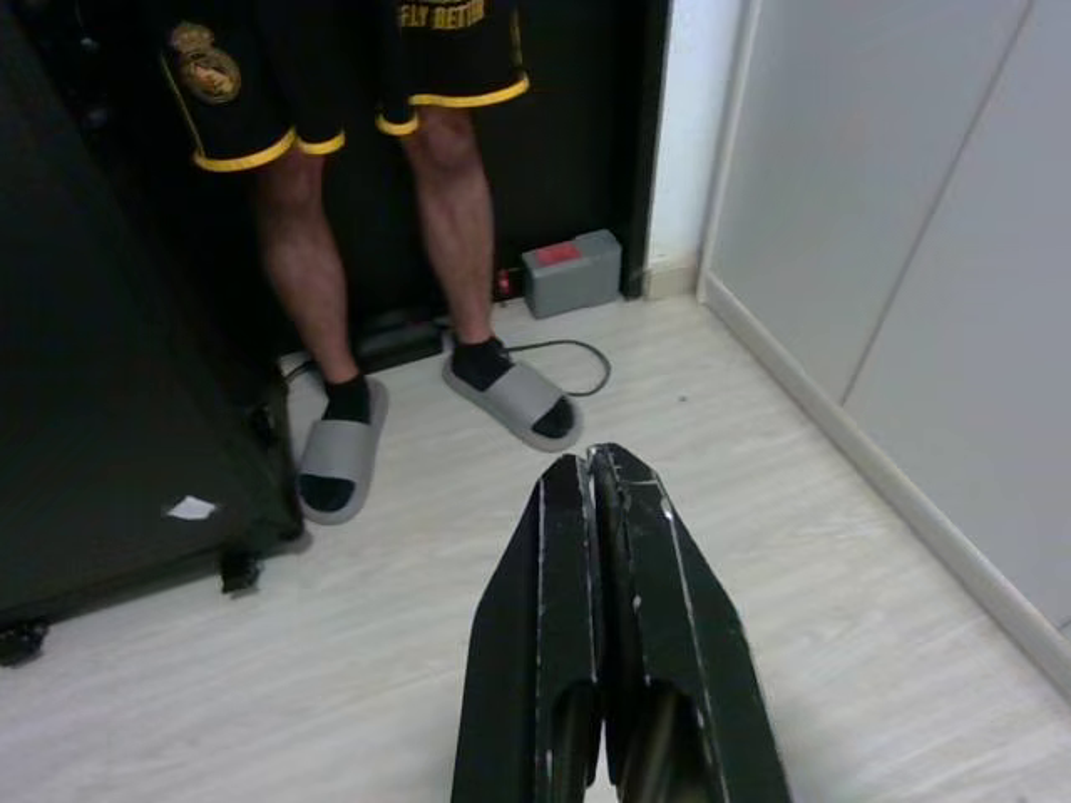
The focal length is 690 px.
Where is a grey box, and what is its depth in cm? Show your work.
Pixel: (574, 275)
Edge pixels: (526, 287), (619, 262)
Apparent span = √((619 − 526)² + (287 − 262)²) = 96 px
Actual span ≈ 17.5 cm
Depth = focal length × actual span / apparent span = 690 × 17.5 / 96 = 125.8 cm
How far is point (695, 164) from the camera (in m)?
1.146
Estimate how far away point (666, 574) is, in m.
0.076
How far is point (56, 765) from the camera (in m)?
0.806
